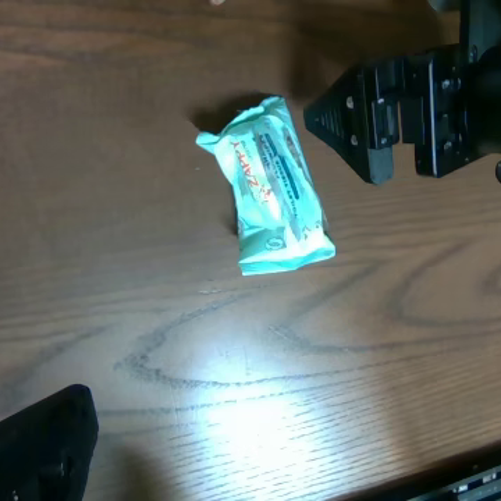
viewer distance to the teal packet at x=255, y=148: 300 millimeters.
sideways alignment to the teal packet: Left by 34 millimeters.
